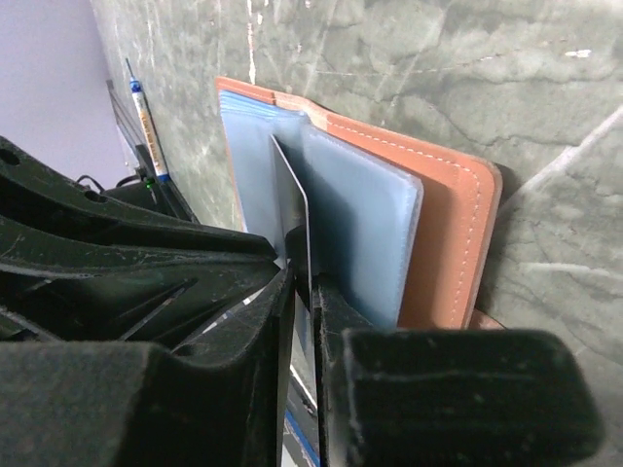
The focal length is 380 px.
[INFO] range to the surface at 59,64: 21.8 inches
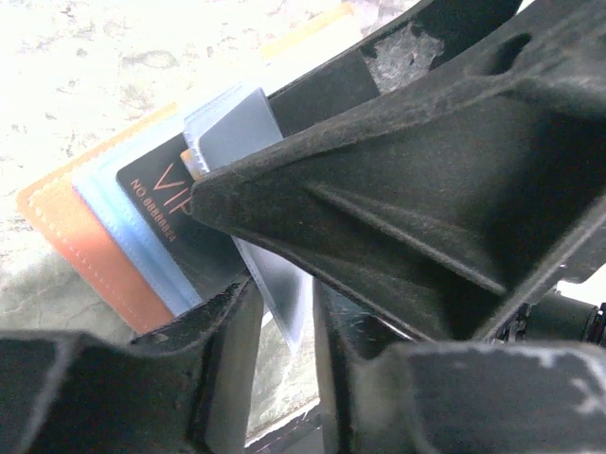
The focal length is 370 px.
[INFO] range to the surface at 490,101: 2.6 inches
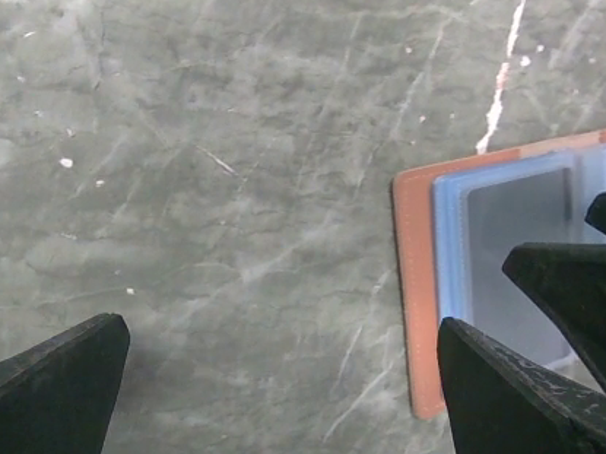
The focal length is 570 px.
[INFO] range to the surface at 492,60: 8.8 inches
